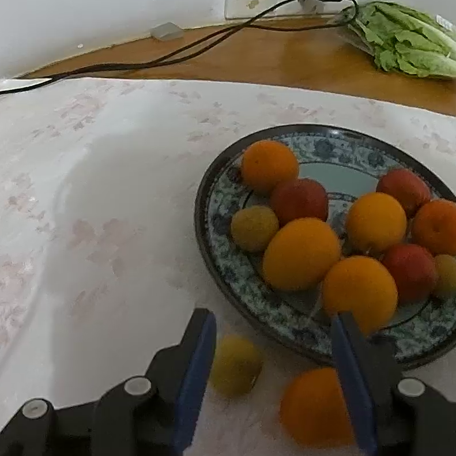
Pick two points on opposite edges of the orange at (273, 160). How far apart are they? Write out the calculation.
Real size: about 3.3 cm
Endpoints: (242, 179), (291, 150)
Size in pixels = sqrt((291 - 242)^2 + (179 - 150)^2) = 57 px
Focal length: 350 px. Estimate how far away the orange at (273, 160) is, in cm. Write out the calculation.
Depth = focal length * real size / size in pixels = 350 * 3.3 / 57 = 20.3 cm
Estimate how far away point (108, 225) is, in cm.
18.5
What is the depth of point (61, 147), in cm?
22.1
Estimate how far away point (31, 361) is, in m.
0.128
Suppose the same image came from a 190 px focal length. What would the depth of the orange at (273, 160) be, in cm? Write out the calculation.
Depth = focal length * real size / size in pixels = 190 * 3.3 / 57 = 11.0 cm
